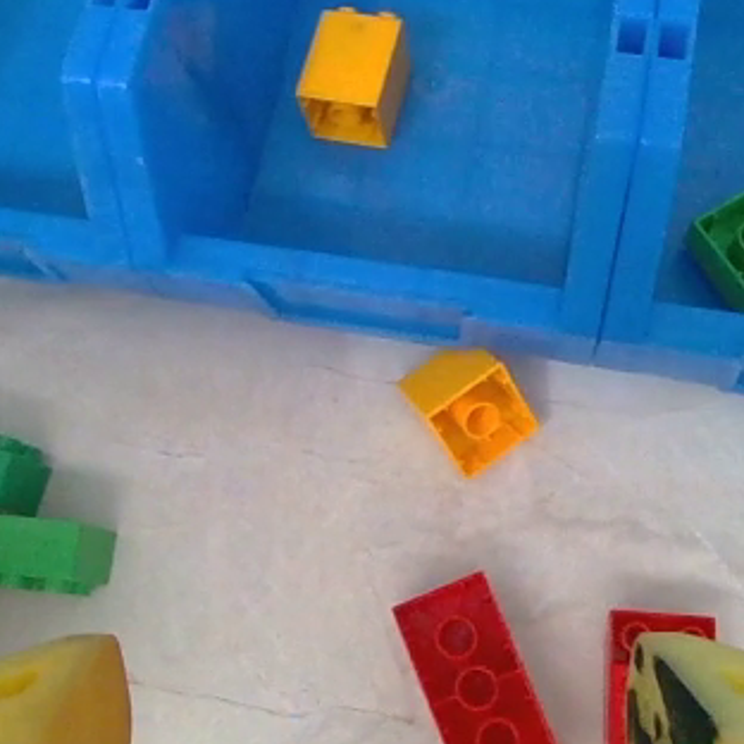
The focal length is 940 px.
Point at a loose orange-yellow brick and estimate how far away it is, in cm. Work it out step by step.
Location: (468, 411)
Opposite edges: (435, 356), (507, 452)
Span in the image = sqrt((507 - 435)^2 + (452 - 356)^2) = 120 px
Physical span: about 4.1 cm
Distance = focal length * physical span / span in the image = 940 * 4.1 / 120 = 32.1 cm
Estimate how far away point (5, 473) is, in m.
0.324
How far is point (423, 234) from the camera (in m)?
0.358
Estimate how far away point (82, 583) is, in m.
0.315
